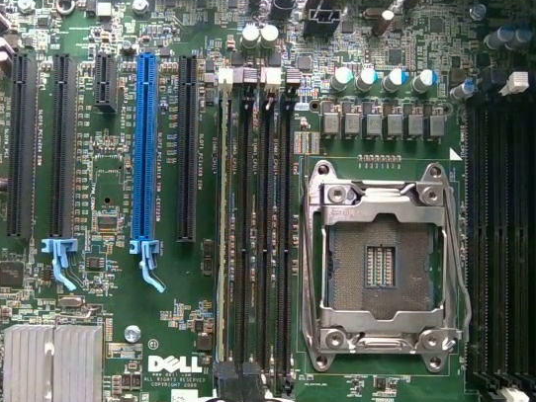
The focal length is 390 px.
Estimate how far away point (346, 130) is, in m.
0.190
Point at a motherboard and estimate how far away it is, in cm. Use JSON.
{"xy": [159, 311], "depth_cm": 19.2}
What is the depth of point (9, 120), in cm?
19.6
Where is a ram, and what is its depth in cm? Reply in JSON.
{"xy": [224, 222], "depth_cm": 19.1}
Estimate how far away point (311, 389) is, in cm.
19.1
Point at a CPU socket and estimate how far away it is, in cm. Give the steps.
Position in the image: (383, 262)
Endpoints: (381, 353), (382, 181)
Size in the image = √((382 − 381)² + (353 − 181)²) = 172 px
Real size ≈ 8.4 cm
Distance = focal length × real size ÷ size in the image = 390 × 8.4 ÷ 172 = 19.0 cm
